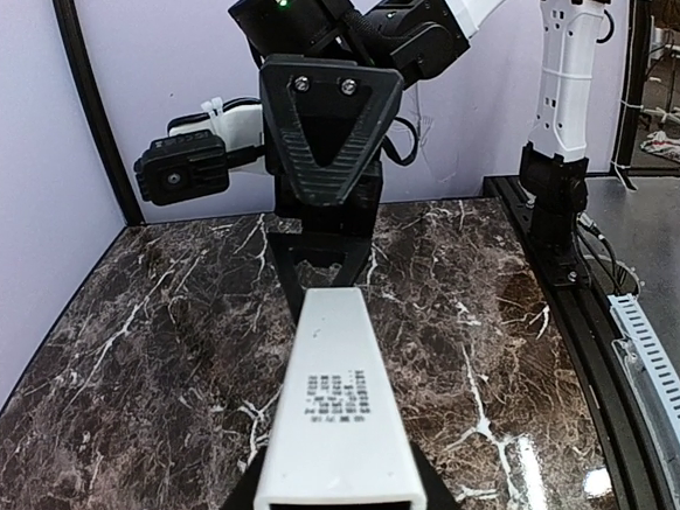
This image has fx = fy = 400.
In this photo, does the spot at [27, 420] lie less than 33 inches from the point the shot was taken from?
yes
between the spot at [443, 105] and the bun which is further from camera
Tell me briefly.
I'd need a view that shows the bun, and this one doesn't.
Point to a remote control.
[334, 405]
